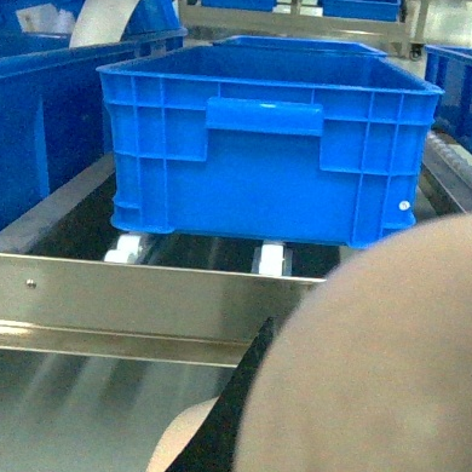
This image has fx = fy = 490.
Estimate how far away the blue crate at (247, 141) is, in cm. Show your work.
Real size ≈ 29.5 cm
Edges: (113, 132), (421, 154)
Size in pixels = √((421 - 113)² + (154 - 132)²) = 309 px
Distance from the camera = focal length · real size / size in pixels = 490 · 29.5 / 309 = 46.8 cm
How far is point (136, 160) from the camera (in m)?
0.480
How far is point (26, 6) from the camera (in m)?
0.870
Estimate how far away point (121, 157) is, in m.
0.481
